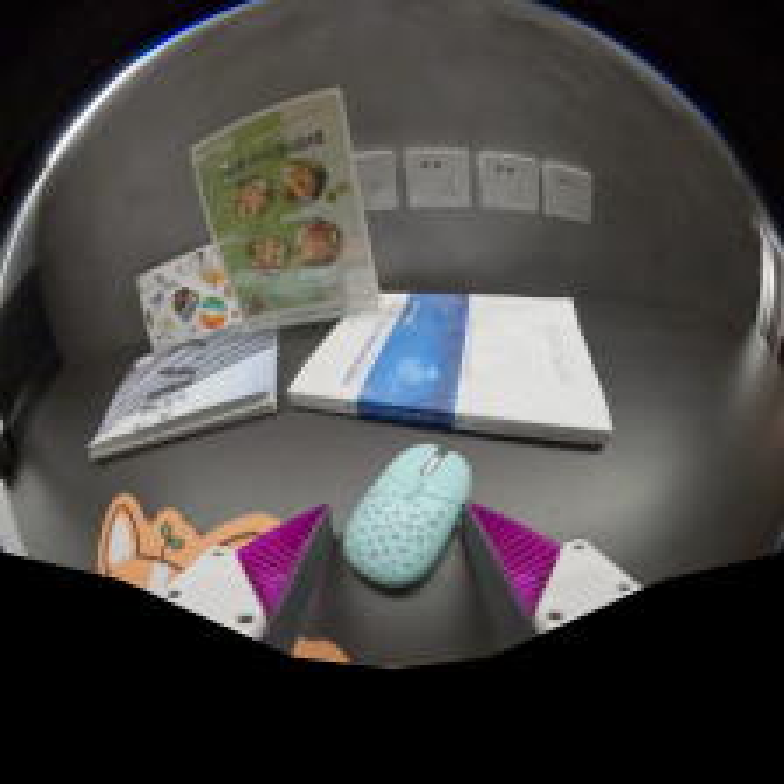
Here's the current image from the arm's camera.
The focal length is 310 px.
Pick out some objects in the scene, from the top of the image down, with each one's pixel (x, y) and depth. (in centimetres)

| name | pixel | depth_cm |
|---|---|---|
| white wall socket | [376, 173] | 34.3 |
| white wall socket | [435, 176] | 34.4 |
| white wall socket | [509, 183] | 34.1 |
| white wall socket | [568, 190] | 33.0 |
| white patterned card | [190, 295] | 41.7 |
| white and blue book | [453, 362] | 29.5 |
| gray striped book | [229, 376] | 33.4 |
| mint green computer mouse | [411, 512] | 15.7 |

